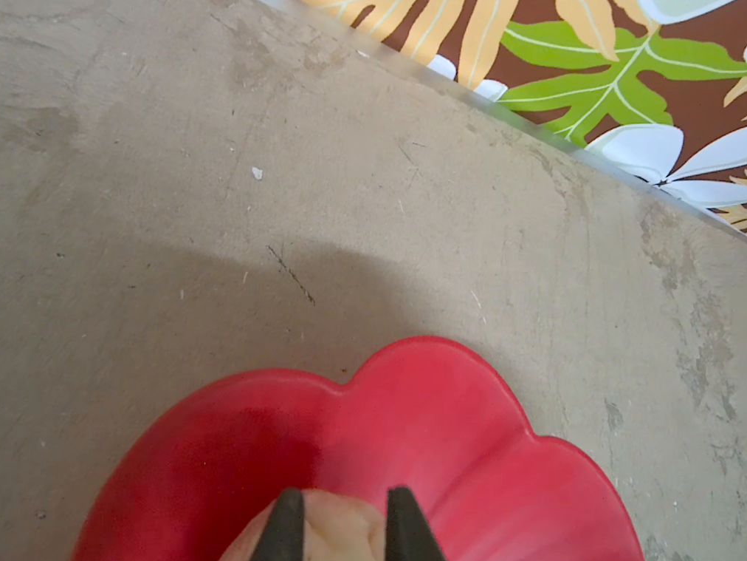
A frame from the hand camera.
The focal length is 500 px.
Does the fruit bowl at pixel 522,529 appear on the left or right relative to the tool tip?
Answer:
Right.
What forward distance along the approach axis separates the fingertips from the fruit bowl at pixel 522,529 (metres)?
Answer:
Around 0.068 metres.
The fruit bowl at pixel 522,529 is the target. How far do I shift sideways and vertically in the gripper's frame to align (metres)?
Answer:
0.073 metres right; 0.101 metres down.
